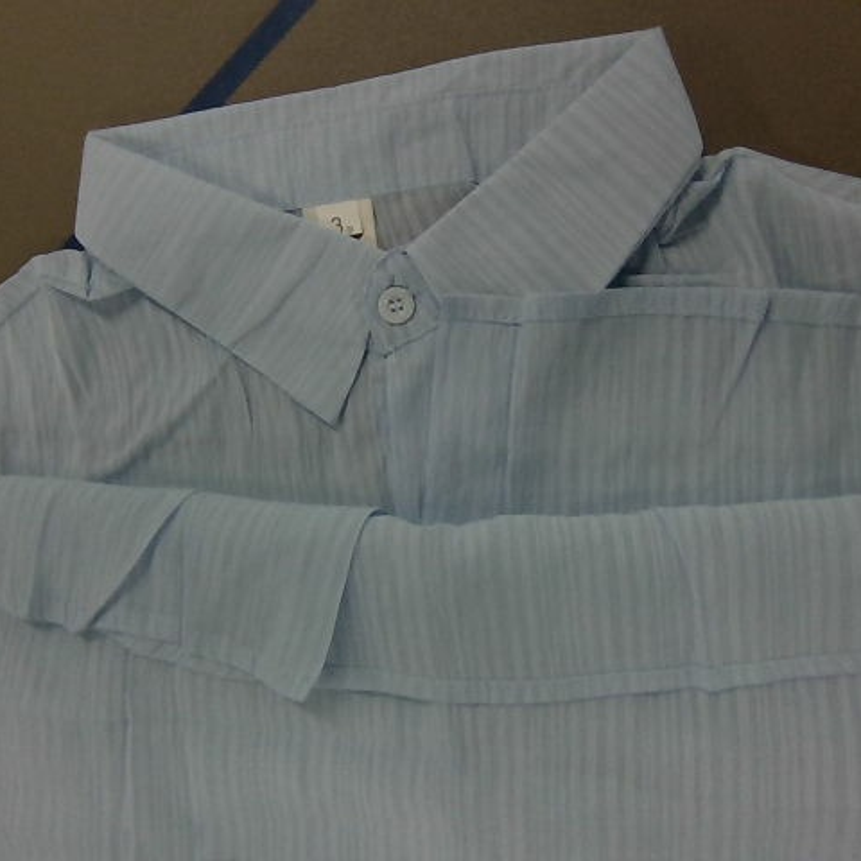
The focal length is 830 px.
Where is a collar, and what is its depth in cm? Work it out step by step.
Position in the image: (574, 135)
Opposite edges: (142, 292), (684, 183)
Size in pixels = √((684 - 142)² + (292 - 183)²) = 553 px
Actual size ≈ 19.2 cm
Depth = focal length · actual size / size in pixels = 830 · 19.2 / 553 = 28.8 cm
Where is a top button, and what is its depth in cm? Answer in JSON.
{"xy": [395, 304], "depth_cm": 28.5}
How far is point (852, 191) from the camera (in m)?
0.260
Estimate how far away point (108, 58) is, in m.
0.305
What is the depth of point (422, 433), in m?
0.284
